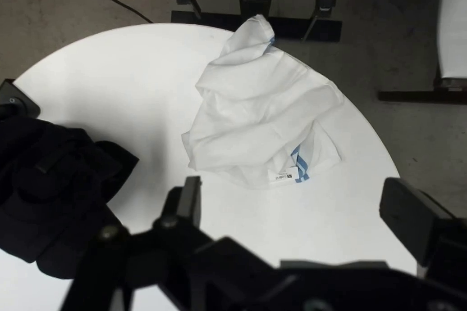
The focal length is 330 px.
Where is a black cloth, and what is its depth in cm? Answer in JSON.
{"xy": [31, 180], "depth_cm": 33.4}
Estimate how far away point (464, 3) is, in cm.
76.9
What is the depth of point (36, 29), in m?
1.30
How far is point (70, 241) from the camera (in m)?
0.37
